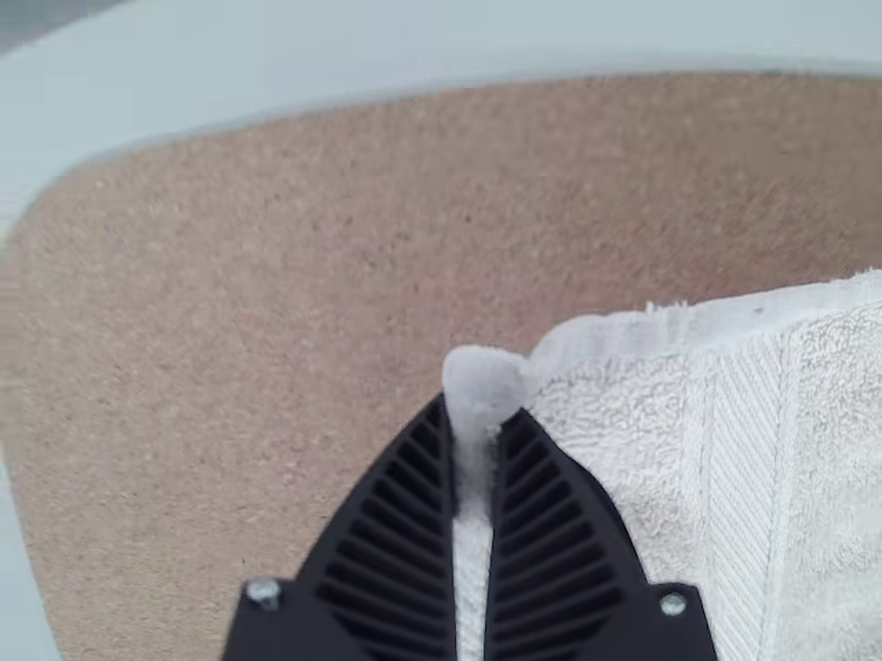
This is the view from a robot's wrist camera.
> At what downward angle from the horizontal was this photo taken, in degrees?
89
